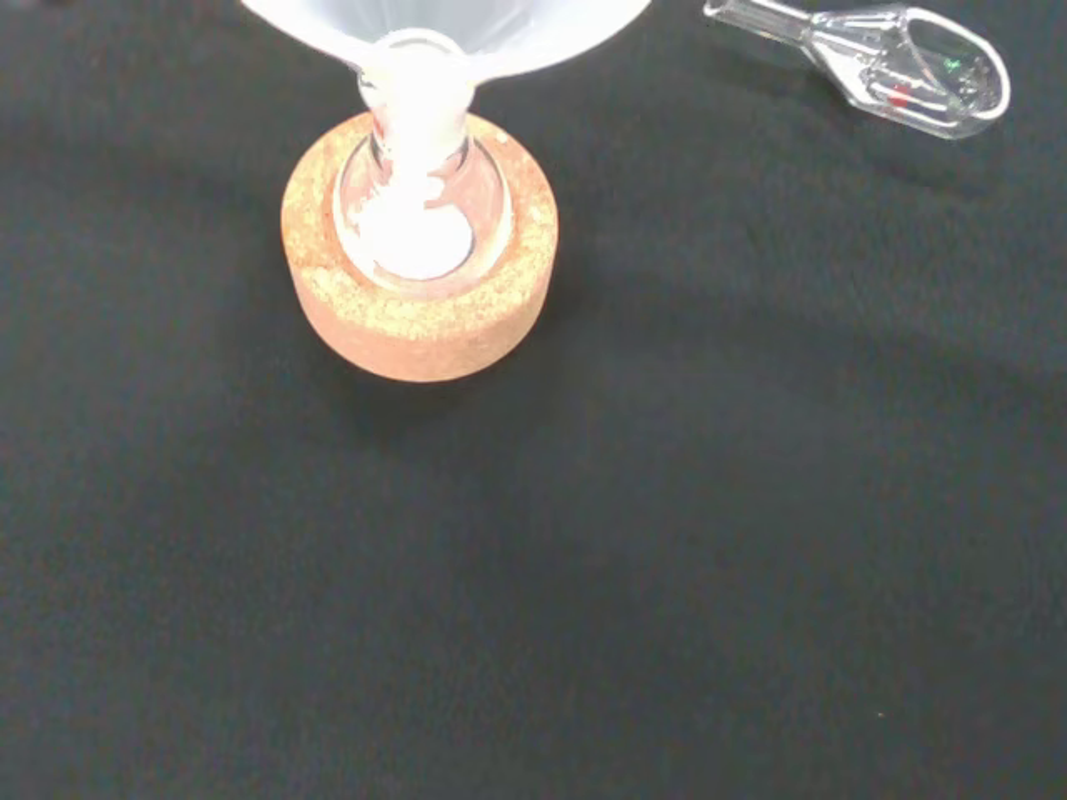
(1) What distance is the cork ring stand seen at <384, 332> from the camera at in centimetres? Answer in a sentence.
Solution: The camera is separated from the cork ring stand seen at <384, 332> by 27.8cm.
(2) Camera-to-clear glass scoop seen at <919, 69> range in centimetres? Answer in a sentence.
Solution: The depth of the clear glass scoop seen at <919, 69> is 35.2cm.
